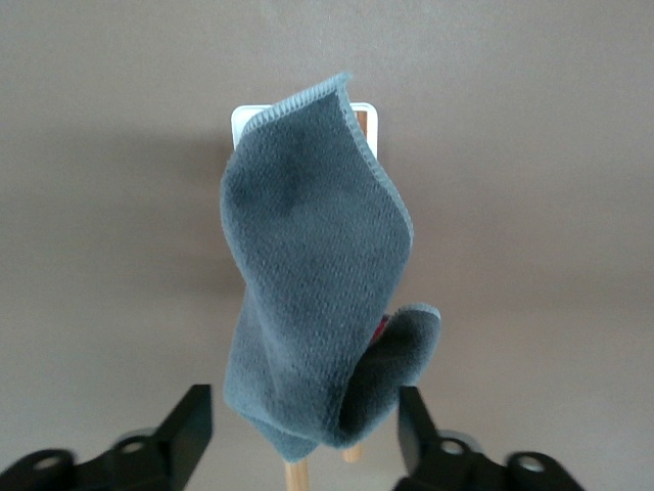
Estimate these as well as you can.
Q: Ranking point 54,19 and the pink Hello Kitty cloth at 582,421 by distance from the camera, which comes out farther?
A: no pink Hello Kitty cloth in this image
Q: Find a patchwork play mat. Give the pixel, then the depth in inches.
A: no patchwork play mat in this image
